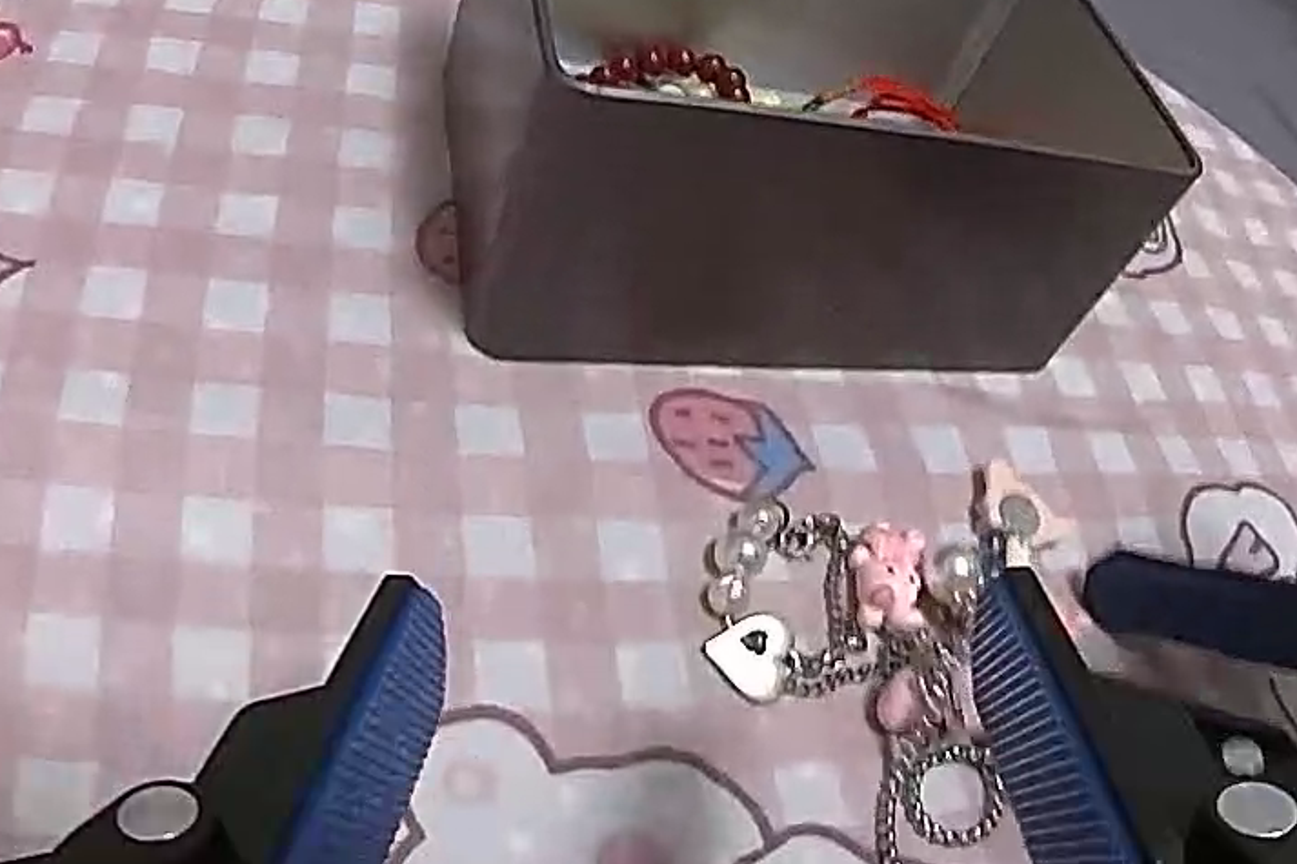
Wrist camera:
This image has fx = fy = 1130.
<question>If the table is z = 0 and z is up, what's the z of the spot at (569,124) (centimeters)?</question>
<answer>5.8 cm.</answer>
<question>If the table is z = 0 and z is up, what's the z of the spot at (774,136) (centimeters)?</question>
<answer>6.2 cm.</answer>
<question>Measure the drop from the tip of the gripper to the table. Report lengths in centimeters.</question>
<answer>5.4 cm.</answer>
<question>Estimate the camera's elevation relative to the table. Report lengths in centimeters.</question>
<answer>16.7 cm.</answer>
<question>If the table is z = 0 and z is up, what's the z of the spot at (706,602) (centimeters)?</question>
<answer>0.0 cm.</answer>
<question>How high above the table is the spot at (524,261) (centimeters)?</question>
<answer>2.6 cm.</answer>
